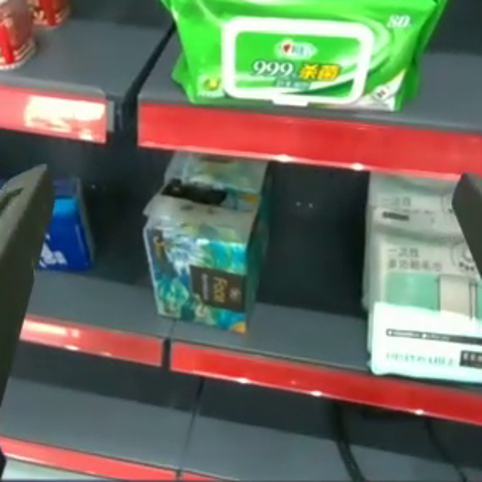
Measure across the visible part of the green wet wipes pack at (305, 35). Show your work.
True span ≈ 19.6 cm
Opposite edges: (179, 32), (428, 39)
Span in the image = √((428 − 179)² + (39 − 32)²) = 249 px
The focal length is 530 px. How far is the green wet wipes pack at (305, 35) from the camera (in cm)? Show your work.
Distance = focal length × true span ÷ span in the image = 530 × 19.6 ÷ 249 = 41.7 cm
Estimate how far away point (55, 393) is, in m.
1.009
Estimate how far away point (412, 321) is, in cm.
69.6
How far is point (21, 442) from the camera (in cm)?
92.8
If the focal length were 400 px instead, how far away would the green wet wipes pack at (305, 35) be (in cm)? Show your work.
Distance = focal length × true span ÷ span in the image = 400 × 19.6 ÷ 249 = 31.5 cm
